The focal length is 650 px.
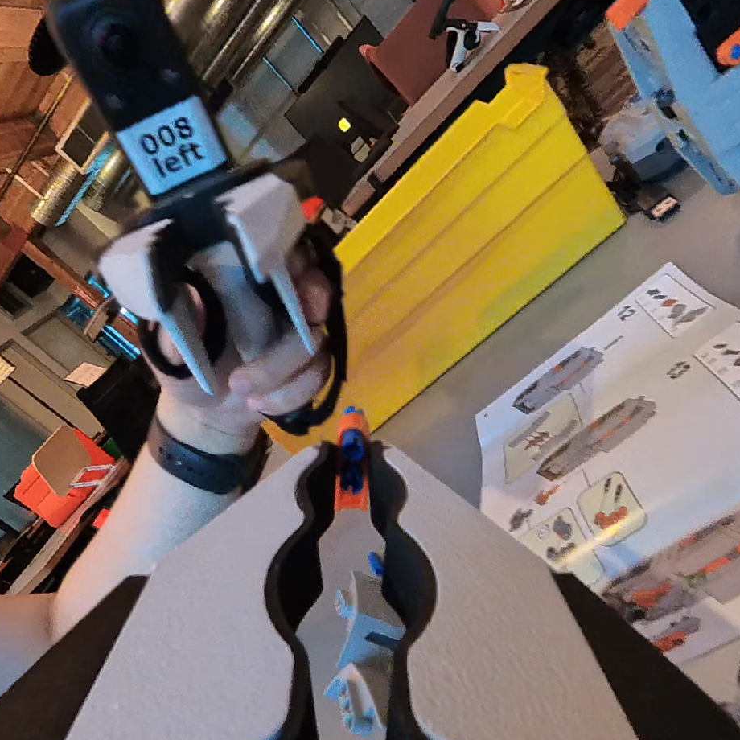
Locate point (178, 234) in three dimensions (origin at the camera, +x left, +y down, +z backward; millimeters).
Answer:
(75, -48, -271)

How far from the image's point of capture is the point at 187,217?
0.933ft

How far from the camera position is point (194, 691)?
7.0cm

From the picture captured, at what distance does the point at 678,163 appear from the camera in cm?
43.2

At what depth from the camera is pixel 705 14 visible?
26.4 centimetres

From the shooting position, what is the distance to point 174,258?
250mm

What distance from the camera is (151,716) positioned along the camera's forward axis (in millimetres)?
67

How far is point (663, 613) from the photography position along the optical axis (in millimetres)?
167

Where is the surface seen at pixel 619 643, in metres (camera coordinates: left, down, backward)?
(-0.032, 0.036, -0.078)

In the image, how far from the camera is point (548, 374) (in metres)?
0.353

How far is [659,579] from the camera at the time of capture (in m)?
0.179
